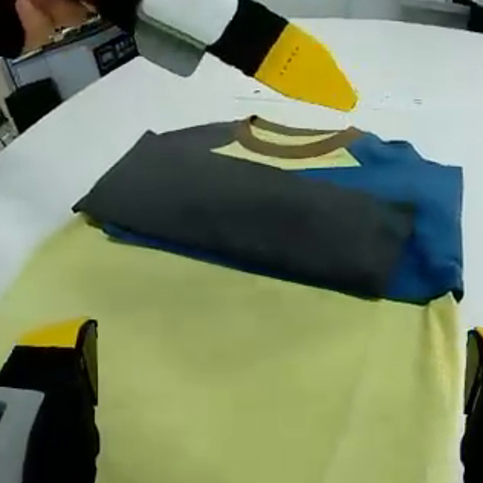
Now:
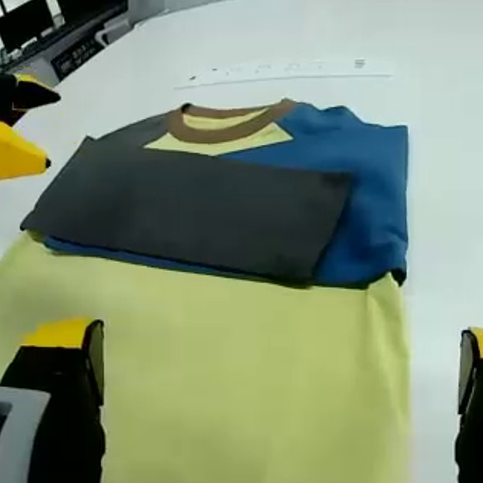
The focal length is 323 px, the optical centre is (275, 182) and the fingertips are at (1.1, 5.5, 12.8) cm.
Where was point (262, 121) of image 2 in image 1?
[330, 144]
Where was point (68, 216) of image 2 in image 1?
[129, 205]
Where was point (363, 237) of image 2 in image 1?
[424, 260]
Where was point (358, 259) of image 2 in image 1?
[420, 278]
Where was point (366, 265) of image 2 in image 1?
[427, 284]
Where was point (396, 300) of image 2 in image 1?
[455, 317]
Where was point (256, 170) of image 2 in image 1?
[326, 189]
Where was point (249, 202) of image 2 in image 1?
[321, 218]
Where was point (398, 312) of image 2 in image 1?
[455, 328]
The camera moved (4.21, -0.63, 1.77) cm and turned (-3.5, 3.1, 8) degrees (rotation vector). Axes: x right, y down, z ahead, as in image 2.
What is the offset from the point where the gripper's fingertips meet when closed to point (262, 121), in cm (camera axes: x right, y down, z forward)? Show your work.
In image 1: (330, 144)
Lens distortion: small
Corrected for the turn = (330, 144) rotated by (3.5, -3.1, -8) degrees = (305, 118)
Disparity in x = 305 - 262 = 43 px
Pixels from centre = 305 - 275 = 30 px
Depth = (focal length × move right - pixels from centre × move ahead) / disparity = (323 × 4.21 - 30 × 1.77) / 43 = (1359.83 - 53.1) / 43 = 1306.73 / 43 = 30.4 cm
Right of the camera = (x - centre x) × depth / focal length = (262 - 275) × 30.4 / 323 = -1.2 cm
Down from the camera = (y - centre y) × depth / focal length = (121 - 182) × 30.4 / 323 = -5.7 cm
From the fingertips = (right, down, depth) - fingertips = (-1.2, -5.7, 30.4) - (1.1, 5.5, 12.8) = (-2.3, -11.2, 17.6) cm
Between the fingers? no
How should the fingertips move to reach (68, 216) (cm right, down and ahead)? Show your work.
In image 1: (129, 205)
Lens distortion: too large to triangulate
Depth by eye ≈ 25.3 cm
Right of the camera ≈ -19.2 cm
Down from the camera ≈ 3.1 cm
From the fingertips = (right, down, depth) - fingertips = (-19.2, 3.1, 25.3) - (1.1, 5.5, 12.8) = (-20.3, -2.4, 12.5) cm
Between the fingers? no
